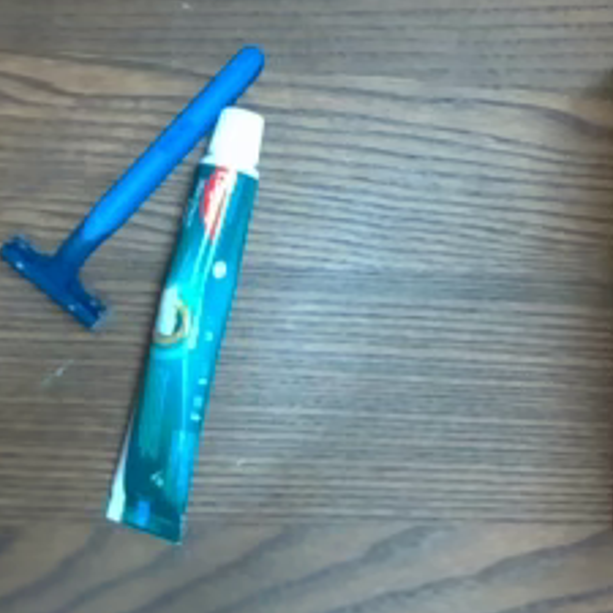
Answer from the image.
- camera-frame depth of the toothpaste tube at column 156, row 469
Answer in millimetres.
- 285 mm, roughly.
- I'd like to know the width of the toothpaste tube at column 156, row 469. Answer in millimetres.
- 22 mm wide.
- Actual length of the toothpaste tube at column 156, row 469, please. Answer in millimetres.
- Around 142 mm, longest side.
